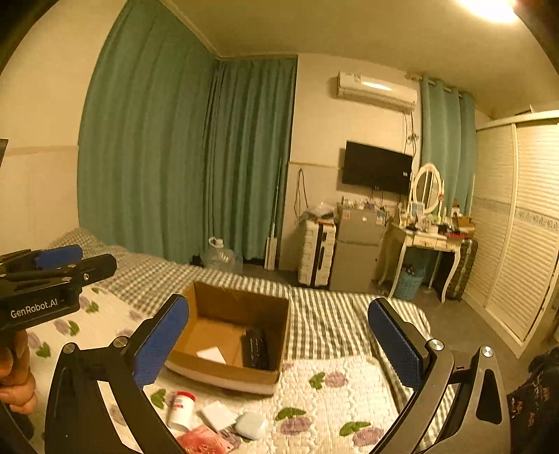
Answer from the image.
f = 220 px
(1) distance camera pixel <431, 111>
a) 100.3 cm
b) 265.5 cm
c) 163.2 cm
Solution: c
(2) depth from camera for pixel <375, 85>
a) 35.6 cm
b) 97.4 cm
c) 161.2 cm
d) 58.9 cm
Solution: c
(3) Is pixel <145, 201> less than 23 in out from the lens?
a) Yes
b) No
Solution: b
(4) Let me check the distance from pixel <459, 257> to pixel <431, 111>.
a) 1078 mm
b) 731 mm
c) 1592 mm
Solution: c
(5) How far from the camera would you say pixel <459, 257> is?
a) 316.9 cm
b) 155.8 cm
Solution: b
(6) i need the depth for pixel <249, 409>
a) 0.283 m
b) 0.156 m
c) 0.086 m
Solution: a
